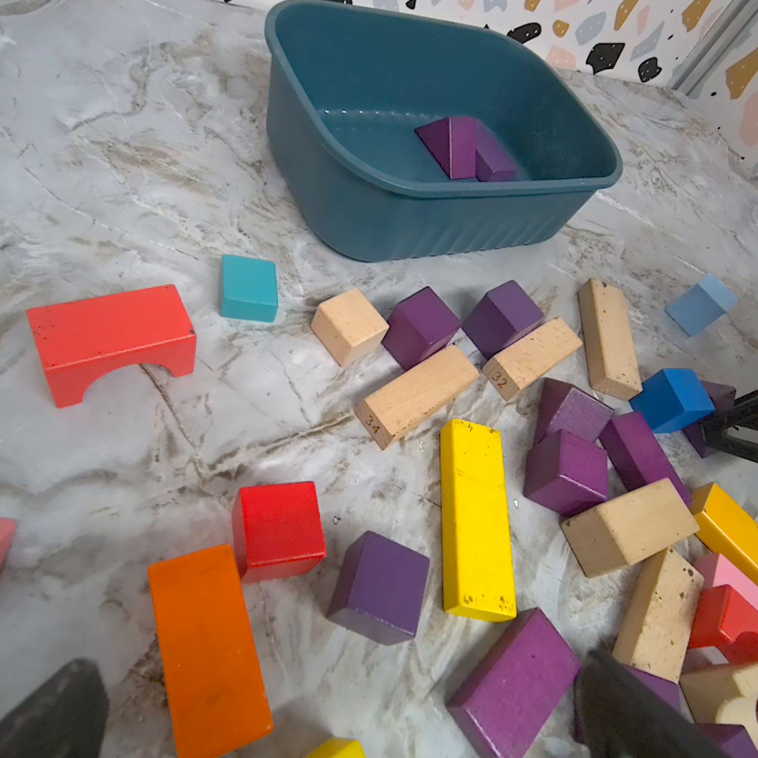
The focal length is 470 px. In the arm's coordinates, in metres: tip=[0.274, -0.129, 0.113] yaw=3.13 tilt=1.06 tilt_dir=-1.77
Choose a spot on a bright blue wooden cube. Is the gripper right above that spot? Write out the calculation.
Bright blue wooden cube: pixel (249, 275)
Going straight down, the gripper lands at: (275, 693)
Gap right in the image ~ -0.026 m
Gap up in the image ~ 0.175 m
Image right, in the arm's axes = (cos(yaw), sin(yaw)) = (cos(3.13), sin(3.13)) = (-1.000, 0.012)
Image up, in the arm's axes = (-sin(yaw), cos(yaw)) = (-0.012, -1.000)
Move = gap right * image right + gap up * image up = -0.026 * (-1.000, 0.012) + 0.175 * (-0.012, -1.000) = (0.024, -0.175) m
Target = tip + move = (0.274, -0.129) + (0.024, -0.175) = (0.298, -0.304) m
Distance to move = sqrt(0.024**2 + (-0.175)**2) = 0.177 m
Lined up (within 0.02 m)? 0.177 >= 0.02, so no
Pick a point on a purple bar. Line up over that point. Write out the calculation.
Purple bar: pixel (502, 704)
Going straight down, the gripper lands at: (275, 693)
Gap right in the image ~ 0.094 m
Gap up in the image ~ -0.002 m
Image right, in the arm's axes = (cos(yaw), sin(yaw)) = (cos(3.13), sin(3.13)) = (-1.000, 0.012)
Image up, in the arm's axes = (-sin(yaw), cos(yaw)) = (-0.012, -1.000)
Move = gap right * image right + gap up * image up = 0.094 * (-1.000, 0.012) + (-0.002) * (-0.012, -1.000) = (-0.094, 0.003) m
Target = tip + move = (0.274, -0.129) + (-0.094, 0.003) = (0.180, -0.126) m
Distance to move = sqrt((-0.094)**2 + 0.003**2) = 0.094 m
Lined up already (within 0.02 m)? 0.094 >= 0.02, so no
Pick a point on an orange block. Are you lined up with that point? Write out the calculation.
Orange block: pixel (211, 668)
Going straight down, the gripper lands at: (275, 693)
Gap right in the image ~ -0.021 m
Gap up in the image ~ 0.007 m
Image right, in the arm's axes = (cos(yaw), sin(yaw)) = (cos(3.13), sin(3.13)) = (-1.000, 0.012)
Image up, in the arm's axes = (-sin(yaw), cos(yaw)) = (-0.012, -1.000)
Move = gap right * image right + gap up * image up = -0.021 * (-1.000, 0.012) + 0.007 * (-0.012, -1.000) = (0.021, -0.007) m
Target = tip + move = (0.274, -0.129) + (0.021, -0.007) = (0.295, -0.136) m
Distance to move = sqrt(0.021**2 + (-0.007)**2) = 0.022 m
Lined up (within 0.02 m)? 0.022 >= 0.02, so no
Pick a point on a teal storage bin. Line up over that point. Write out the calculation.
Teal storage bin: pixel (371, 72)
Going straight down, the gripper lands at: (275, 693)
Gap right in the image ~ 0.042 m
Gap up in the image ~ 0.375 m
Image right, in the arm's axes = (cos(yaw), sin(yaw)) = (cos(3.13), sin(3.13)) = (-1.000, 0.012)
Image up, in the arm's axes = (-sin(yaw), cos(yaw)) = (-0.012, -1.000)
Move = gap right * image right + gap up * image up = 0.042 * (-1.000, 0.012) + 0.375 * (-0.012, -1.000) = (-0.046, -0.374) m
Target = tip + move = (0.274, -0.129) + (-0.046, -0.374) = (0.228, -0.503) m
Distance to move = sqrt((-0.046)**2 + (-0.374)**2) = 0.377 m
Lined up already (within 0.02 m)? 0.377 >= 0.02, so no
